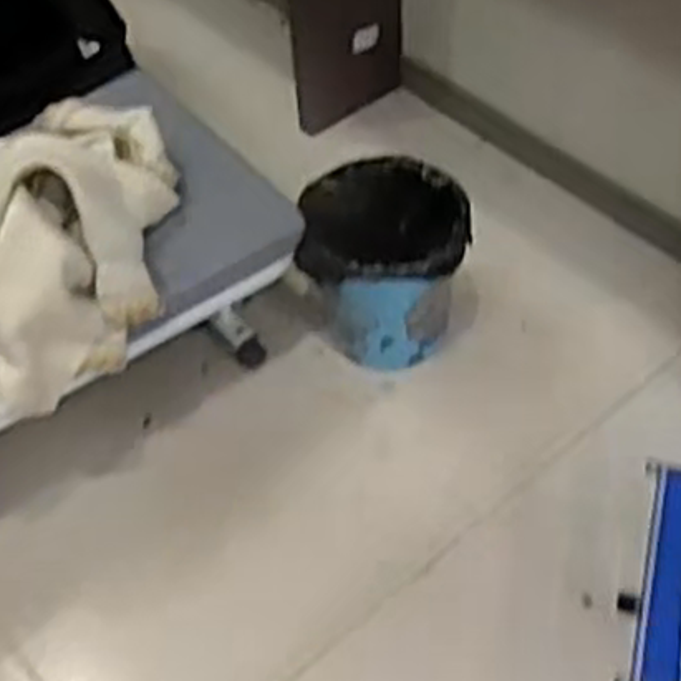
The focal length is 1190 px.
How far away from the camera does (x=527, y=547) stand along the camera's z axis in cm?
163.2

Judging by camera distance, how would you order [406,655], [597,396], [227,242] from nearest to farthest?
1. [406,655]
2. [227,242]
3. [597,396]

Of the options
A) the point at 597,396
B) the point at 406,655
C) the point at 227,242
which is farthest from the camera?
the point at 597,396

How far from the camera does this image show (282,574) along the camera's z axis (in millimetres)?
1653

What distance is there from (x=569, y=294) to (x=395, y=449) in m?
0.380

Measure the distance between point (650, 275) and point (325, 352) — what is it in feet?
1.968

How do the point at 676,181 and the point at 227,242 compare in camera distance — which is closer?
the point at 227,242

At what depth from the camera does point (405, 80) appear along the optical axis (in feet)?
7.224

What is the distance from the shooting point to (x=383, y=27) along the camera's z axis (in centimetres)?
211.6

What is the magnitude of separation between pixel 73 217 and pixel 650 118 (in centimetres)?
87.5

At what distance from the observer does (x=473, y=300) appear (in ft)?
6.061

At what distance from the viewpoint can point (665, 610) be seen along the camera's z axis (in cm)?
122.0

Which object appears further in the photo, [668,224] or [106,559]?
[668,224]

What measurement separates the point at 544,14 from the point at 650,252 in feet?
1.468

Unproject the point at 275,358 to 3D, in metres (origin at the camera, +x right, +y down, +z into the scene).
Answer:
(-0.099, 0.026, 1.846)

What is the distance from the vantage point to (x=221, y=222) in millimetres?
1652

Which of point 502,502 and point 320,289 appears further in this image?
point 320,289

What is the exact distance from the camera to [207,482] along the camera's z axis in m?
1.761

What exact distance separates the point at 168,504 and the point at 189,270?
0.359 metres

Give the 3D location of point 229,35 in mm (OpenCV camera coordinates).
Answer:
(-228, -627, 2412)

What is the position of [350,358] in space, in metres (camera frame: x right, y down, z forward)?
(0.016, 0.026, 1.797)

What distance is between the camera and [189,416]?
1.802 meters

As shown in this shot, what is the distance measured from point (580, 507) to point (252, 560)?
0.471 metres
